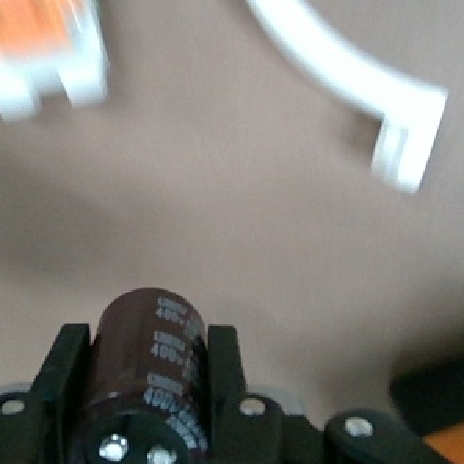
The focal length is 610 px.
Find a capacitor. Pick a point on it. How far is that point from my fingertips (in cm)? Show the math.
Where the fingertips would meet: pixel (147, 383), depth ~ 16.4 cm
Capacitor: pixel (140, 436), depth ~ 12.1 cm
Forward = object depth - fingertip depth = 12.1 - 16.4 = -4.3 cm
Right of the fingertips ~ 0.1 cm
Down from the fingertips ~ -0.6 cm
Distance = sqrt(forward**2 + right**2 + down**2) = sqrt((-4.3)**2 + 0.1**2 + (-0.6)**2) = 4.3 cm
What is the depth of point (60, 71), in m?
0.170
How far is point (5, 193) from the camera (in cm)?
20.4
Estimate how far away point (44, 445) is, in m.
0.111
